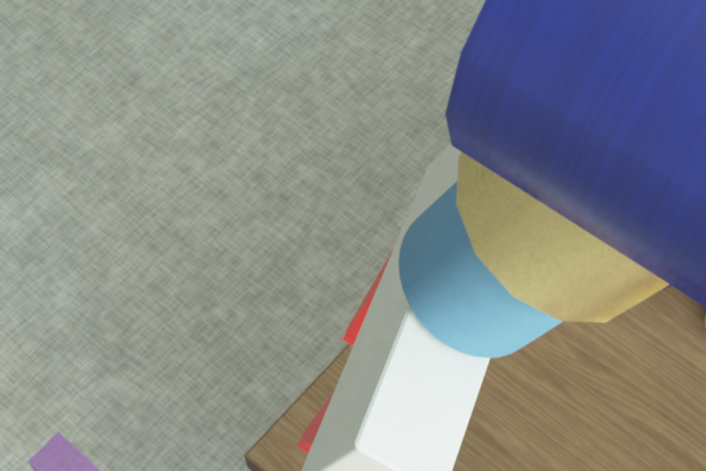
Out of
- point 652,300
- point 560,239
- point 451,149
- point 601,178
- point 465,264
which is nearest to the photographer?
point 601,178

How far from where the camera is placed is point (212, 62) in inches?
80.24

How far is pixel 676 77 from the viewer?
266 mm

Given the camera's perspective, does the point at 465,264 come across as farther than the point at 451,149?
No

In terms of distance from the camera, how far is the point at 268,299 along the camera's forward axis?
1830 mm

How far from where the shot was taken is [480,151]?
312 mm

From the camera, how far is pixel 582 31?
0.898ft

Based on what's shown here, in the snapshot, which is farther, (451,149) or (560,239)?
(451,149)

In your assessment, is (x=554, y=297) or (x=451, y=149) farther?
(x=451, y=149)

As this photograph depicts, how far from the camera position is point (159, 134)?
6.472 feet

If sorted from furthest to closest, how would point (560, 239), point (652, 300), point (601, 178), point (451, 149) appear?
point (652, 300) → point (451, 149) → point (560, 239) → point (601, 178)

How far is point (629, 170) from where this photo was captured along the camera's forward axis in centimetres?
27.8

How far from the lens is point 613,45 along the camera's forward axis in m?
0.271

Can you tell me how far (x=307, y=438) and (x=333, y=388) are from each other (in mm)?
387

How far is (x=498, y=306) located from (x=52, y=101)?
1742mm

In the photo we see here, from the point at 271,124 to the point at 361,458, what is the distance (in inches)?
64.10

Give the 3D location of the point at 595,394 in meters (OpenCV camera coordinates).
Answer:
(0.164, 0.108, 0.842)

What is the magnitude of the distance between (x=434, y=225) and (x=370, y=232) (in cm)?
150.1

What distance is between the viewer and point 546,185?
301 millimetres

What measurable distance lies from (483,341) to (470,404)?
21 millimetres

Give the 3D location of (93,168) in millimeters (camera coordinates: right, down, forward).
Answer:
(-406, -104, 1944)

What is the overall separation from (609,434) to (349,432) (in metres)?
0.486

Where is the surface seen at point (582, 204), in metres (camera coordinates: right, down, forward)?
(0.055, -0.007, 0.295)
